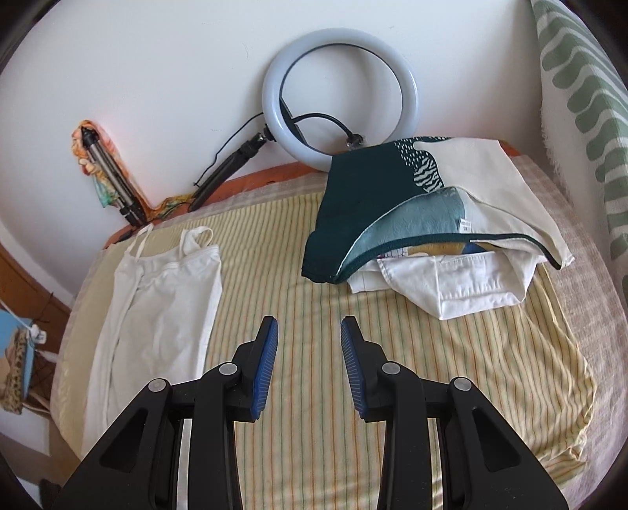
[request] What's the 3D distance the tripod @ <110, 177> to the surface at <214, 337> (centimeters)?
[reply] 46.5
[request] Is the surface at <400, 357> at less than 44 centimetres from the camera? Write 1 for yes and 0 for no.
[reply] 1
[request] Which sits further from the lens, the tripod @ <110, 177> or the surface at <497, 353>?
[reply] tripod @ <110, 177>
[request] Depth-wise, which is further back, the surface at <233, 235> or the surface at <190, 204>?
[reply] surface at <190, 204>
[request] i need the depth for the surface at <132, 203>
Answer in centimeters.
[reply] 44.1
